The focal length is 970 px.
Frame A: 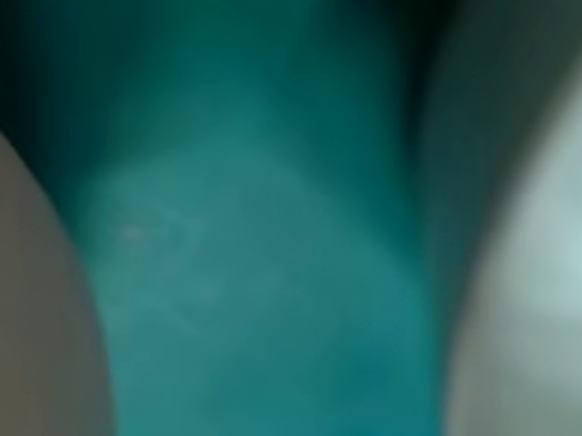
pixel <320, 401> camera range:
15.0 cm
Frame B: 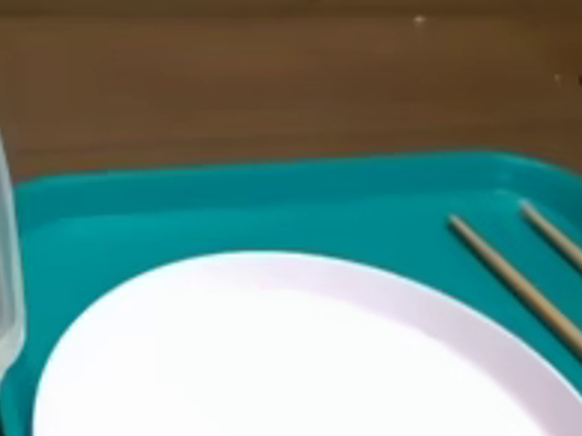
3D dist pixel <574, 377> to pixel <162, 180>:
18.3 cm
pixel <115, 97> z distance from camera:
52.2 cm
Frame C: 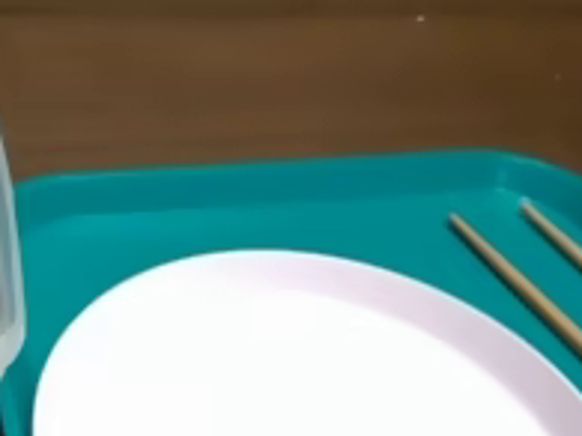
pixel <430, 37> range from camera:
66.7 cm
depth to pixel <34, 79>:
51.9 cm
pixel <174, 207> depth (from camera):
43.4 cm
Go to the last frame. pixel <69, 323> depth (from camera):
36.0 cm
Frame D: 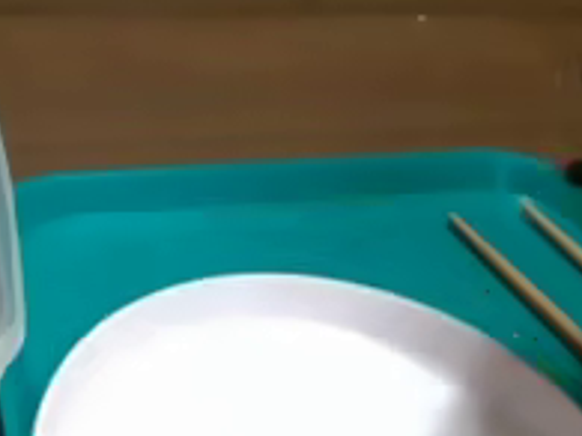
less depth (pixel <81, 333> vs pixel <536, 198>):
pixel <81, 333>
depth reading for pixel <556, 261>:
45.6 cm
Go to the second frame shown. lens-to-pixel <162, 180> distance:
43.1 cm
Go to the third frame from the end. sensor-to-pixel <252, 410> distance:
33.6 cm
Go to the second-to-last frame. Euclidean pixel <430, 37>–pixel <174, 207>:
29.7 cm
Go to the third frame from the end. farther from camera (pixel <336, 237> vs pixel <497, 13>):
pixel <497, 13>
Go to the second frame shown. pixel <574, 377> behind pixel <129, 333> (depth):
5.5 cm
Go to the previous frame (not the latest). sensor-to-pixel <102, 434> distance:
30.2 cm
